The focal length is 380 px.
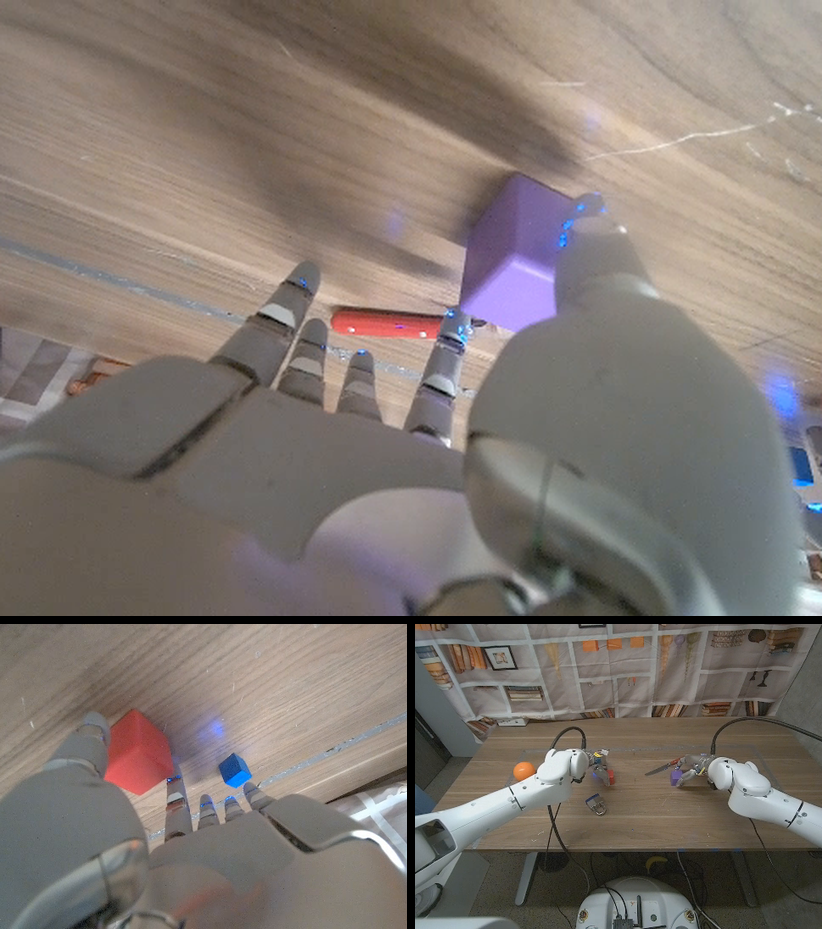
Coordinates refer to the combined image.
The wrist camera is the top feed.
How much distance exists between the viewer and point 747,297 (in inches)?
7.13

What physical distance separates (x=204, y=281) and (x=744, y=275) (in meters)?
0.313

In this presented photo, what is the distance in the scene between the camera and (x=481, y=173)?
0.155 m

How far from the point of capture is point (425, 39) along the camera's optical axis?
12.0cm

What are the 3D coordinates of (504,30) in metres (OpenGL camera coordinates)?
(0.027, 0.075, -0.114)

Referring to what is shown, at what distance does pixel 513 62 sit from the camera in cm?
12.1

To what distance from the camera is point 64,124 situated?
178 millimetres

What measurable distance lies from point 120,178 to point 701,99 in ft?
0.830

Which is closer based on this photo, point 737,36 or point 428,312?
point 737,36

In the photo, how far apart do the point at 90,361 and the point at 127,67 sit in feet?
1.603

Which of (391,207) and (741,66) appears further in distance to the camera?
(391,207)

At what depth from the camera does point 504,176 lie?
0.504ft

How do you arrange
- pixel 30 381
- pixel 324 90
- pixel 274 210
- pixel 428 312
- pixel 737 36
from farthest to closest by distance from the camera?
pixel 30 381
pixel 428 312
pixel 274 210
pixel 324 90
pixel 737 36

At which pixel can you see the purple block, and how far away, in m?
(521, 271), 0.125 m

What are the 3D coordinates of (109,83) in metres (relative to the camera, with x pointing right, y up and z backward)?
(-0.120, 0.082, -0.156)

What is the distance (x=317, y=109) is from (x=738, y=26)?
12.9cm

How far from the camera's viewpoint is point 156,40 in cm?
13.8

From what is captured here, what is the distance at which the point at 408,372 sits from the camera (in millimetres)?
335
